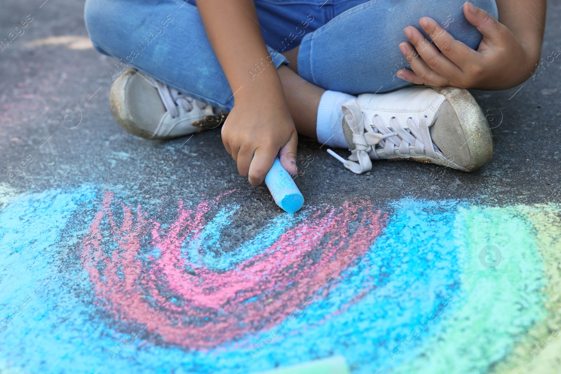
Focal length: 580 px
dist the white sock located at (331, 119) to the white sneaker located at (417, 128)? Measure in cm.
9.9 centimetres

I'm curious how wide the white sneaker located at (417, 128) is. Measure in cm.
7.7 centimetres

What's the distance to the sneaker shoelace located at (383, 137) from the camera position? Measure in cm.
63.4 centimetres

